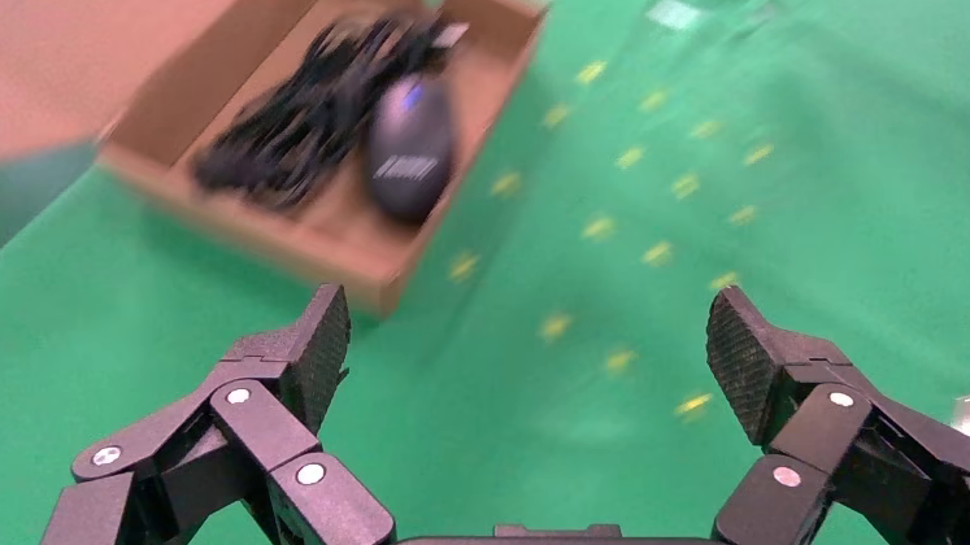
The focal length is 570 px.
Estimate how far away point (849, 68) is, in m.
0.457
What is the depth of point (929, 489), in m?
0.092
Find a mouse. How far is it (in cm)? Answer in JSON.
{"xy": [408, 148], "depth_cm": 32.9}
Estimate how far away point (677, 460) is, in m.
0.305
